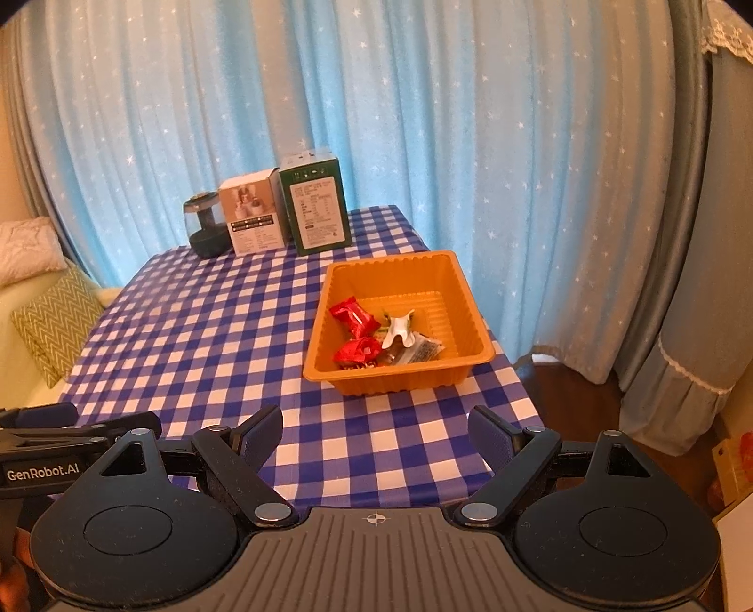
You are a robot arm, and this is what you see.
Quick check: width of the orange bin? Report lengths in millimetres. 219 mm
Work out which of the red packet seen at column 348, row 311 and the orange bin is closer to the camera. The red packet
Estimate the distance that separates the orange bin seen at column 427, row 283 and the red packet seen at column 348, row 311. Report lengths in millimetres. 170 mm
